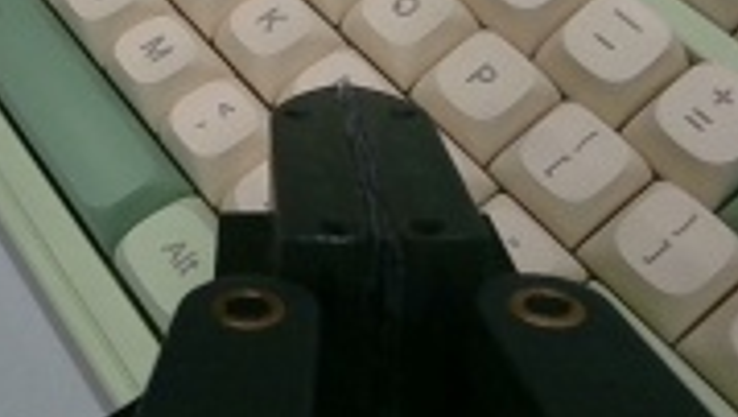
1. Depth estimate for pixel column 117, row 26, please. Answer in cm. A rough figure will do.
16 centimeters.
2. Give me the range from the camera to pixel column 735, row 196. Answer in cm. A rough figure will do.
14 centimeters.
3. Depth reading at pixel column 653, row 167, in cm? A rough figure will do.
14 centimeters.
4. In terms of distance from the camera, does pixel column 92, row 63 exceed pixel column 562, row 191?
Yes.
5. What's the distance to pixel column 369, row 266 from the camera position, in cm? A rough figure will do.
8 centimeters.
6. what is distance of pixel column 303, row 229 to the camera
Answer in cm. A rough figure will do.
8 centimeters.
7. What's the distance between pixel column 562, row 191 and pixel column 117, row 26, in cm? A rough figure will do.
8 centimeters.
